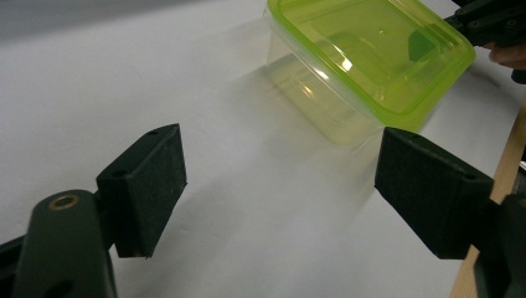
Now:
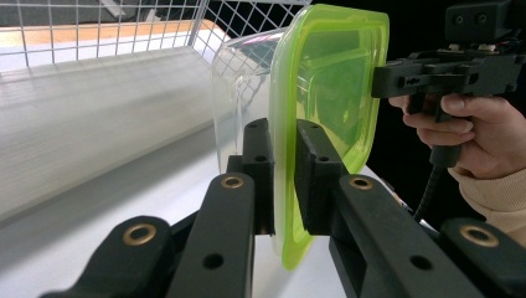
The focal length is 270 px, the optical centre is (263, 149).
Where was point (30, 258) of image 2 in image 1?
[93, 24]
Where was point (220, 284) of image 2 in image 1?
on the gripper
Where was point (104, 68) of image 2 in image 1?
out of view
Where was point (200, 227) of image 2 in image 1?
on the gripper
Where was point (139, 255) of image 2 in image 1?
on the gripper
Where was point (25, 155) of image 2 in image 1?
out of view
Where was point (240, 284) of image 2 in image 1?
on the gripper
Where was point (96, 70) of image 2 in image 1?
out of view
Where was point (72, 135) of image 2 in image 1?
out of view
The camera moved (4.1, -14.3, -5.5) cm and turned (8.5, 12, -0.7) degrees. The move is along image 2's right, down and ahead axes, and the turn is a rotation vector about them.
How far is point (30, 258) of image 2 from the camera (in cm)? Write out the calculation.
In image 1: (93, 24)
Lens distortion: small
Without the rotation = (93, 24) rotated by (-8.5, -12, 0.7) degrees = (17, 51)
Parallax in y = 51 - 258 = -207 px
Pixels from centre = 51 - 149 = -98 px
Depth = (focal length * move down - pixels from centre * move ahead) / parallax = (270 * (-14.3) - (-98) * (-5.5)) / (-207) = (-3861 - 539) / (-207) = -4400 / (-207) = 21.3 cm
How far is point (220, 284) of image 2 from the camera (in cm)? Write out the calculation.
In image 1: it moves with the camera, so can't triangulate
Depth by eye ≈ 4.5 cm
